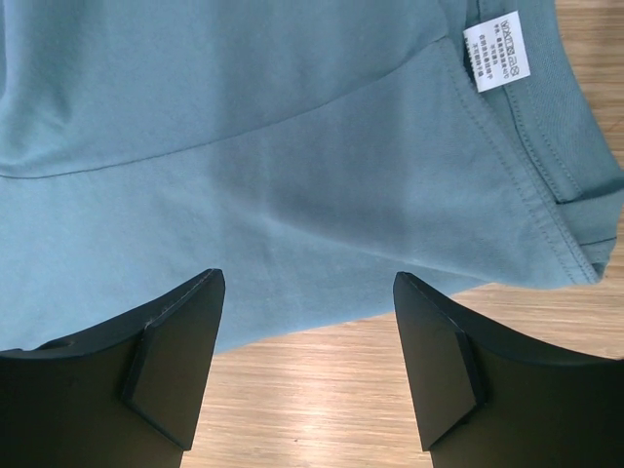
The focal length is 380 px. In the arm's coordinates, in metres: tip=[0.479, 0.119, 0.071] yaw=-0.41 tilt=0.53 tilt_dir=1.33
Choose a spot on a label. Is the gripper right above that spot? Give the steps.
Label: at (494, 43)
Spot straight below the gripper: (318, 233)
Error right in the picture ~ 0.074 m
Error up in the picture ~ 0.089 m
Picture right, in the arm's axes = (cos(yaw), sin(yaw)) = (cos(-0.41), sin(-0.41)) = (0.917, -0.399)
Picture up, in the arm's axes = (-sin(yaw), cos(yaw)) = (0.399, 0.917)
Move = error right * picture right + error up * picture up = 0.074 * (0.917, -0.399) + 0.089 * (0.399, 0.917) = (0.103, 0.052) m
New position = tip + move = (0.479, 0.119) + (0.103, 0.052) = (0.582, 0.171) m
Length of the move = sqrt(0.103**2 + 0.052**2) = 0.115 m
Lined up (within 0.02 m)? 0.115 >= 0.02, so no
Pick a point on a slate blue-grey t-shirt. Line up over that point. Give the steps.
Slate blue-grey t-shirt: at (308, 148)
Spot straight below the gripper: (318, 233)
Error right in the picture ~ -0.005 m
Error up in the picture ~ 0.044 m
Picture right, in the arm's axes = (cos(yaw), sin(yaw)) = (cos(-0.41), sin(-0.41)) = (0.917, -0.399)
Picture up, in the arm's axes = (-sin(yaw), cos(yaw)) = (0.399, 0.917)
Move = error right * picture right + error up * picture up = -0.005 * (0.917, -0.399) + 0.044 * (0.399, 0.917) = (0.013, 0.042) m
New position = tip + move = (0.479, 0.119) + (0.013, 0.042) = (0.492, 0.161) m
Length of the move = sqrt(0.013**2 + 0.042**2) = 0.044 m
Lined up before the move (within 0.02 m)? 0.044 >= 0.02, so no
